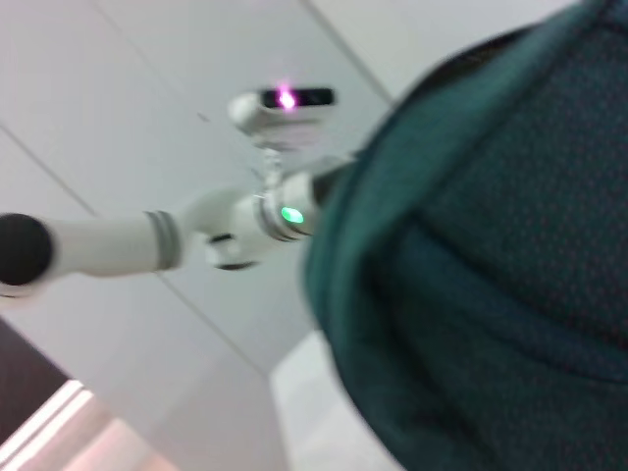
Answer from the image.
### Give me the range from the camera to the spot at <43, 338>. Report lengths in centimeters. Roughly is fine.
It's roughly 149 cm from the lens.

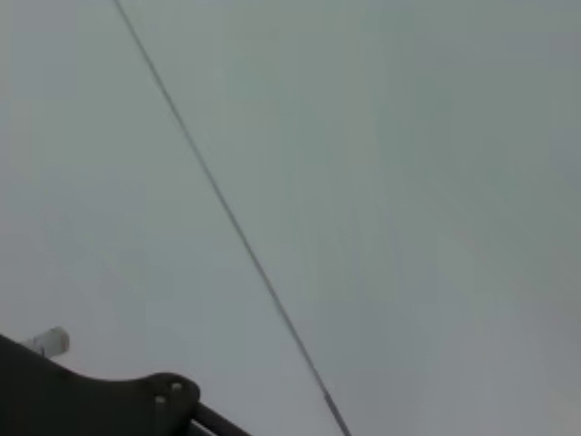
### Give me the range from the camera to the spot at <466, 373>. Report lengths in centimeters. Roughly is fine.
It's roughly 65 cm from the lens.

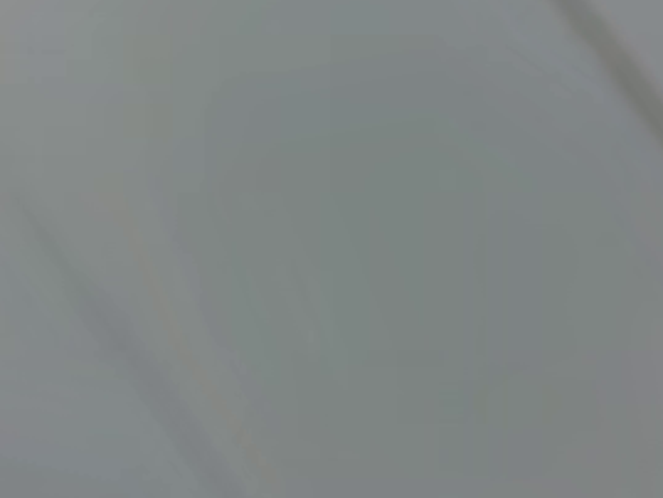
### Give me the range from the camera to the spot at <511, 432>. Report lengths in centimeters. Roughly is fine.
It's roughly 63 cm from the lens.

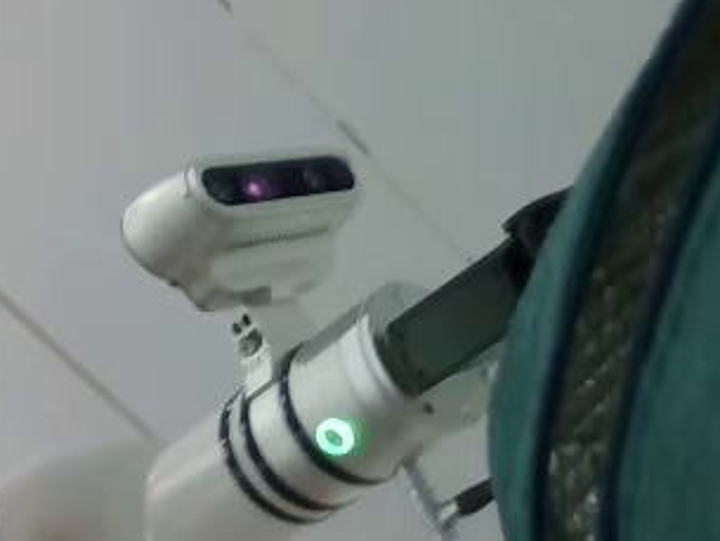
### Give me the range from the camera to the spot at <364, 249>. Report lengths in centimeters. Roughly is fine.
It's roughly 137 cm from the lens.

